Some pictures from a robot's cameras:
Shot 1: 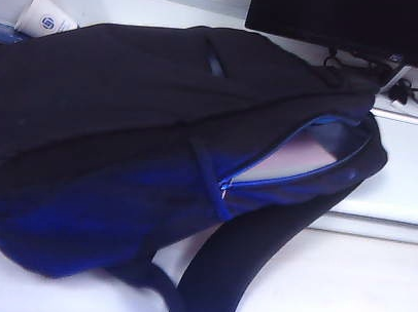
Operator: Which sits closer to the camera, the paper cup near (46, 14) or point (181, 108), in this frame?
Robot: Point (181, 108) is closer.
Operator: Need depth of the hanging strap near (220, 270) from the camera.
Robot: It's roughly 41.7 cm from the lens.
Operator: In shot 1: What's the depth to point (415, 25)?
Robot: The depth is 78.3 cm.
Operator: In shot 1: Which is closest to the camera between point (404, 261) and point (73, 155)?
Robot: Going with point (73, 155).
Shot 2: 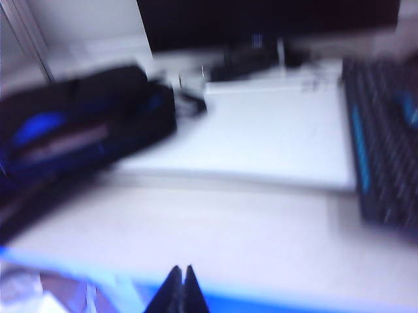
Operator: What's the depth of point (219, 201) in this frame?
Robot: I'd estimate 46.1 cm.
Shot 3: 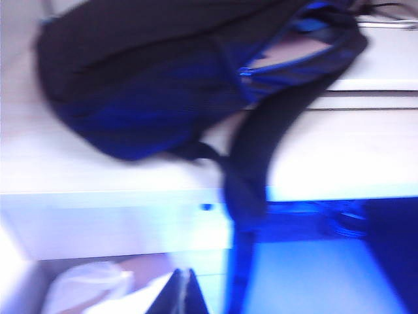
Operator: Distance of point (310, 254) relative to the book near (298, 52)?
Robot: Around 94.4 cm, point to point.
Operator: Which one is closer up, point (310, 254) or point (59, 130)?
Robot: The nearer one is point (59, 130).
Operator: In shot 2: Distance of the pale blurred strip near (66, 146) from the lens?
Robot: About 49.6 cm from the camera.
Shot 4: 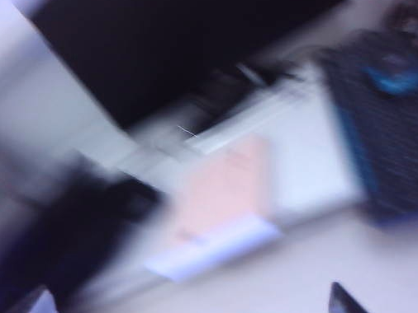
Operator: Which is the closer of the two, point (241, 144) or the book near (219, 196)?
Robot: The book near (219, 196), I think.
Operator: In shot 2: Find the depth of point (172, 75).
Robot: It's about 84.9 cm away.
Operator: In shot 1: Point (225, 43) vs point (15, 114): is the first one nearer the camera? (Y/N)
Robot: N
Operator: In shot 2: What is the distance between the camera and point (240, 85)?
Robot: Estimated at 69.9 cm.
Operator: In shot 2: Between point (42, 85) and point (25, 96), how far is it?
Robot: I'd say 4.4 cm.
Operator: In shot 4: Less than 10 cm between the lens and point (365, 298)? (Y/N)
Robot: N
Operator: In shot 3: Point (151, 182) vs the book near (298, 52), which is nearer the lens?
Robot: It's point (151, 182).
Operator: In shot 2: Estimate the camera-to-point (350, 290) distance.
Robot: Close to 31.4 cm.
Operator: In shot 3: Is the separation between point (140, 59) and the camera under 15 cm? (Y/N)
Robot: N
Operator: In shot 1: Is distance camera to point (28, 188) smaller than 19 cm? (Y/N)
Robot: N
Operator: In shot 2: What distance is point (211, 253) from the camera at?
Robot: Depth: 38.4 cm.
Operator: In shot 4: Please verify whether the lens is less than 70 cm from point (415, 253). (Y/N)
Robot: Y
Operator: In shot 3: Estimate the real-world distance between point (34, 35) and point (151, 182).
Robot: I'd say 54.7 cm.
